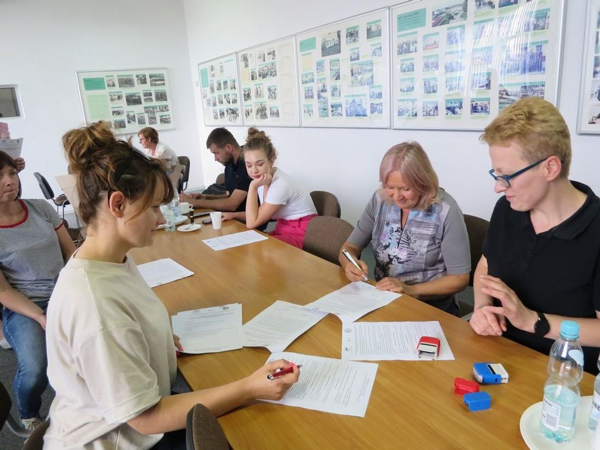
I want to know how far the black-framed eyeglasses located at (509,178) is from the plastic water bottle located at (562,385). Approximately 45.3 centimetres
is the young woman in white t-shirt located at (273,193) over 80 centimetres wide No
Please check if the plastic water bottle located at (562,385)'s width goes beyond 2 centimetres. Yes
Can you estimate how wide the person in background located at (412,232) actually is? Approximately 39.7 centimetres
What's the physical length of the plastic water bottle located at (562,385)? Approximately 22.2 centimetres
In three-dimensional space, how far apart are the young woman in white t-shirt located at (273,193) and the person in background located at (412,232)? Approximately 78.4 centimetres
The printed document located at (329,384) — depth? Approximately 110.5 centimetres
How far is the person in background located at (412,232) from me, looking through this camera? Approximately 162.7 centimetres
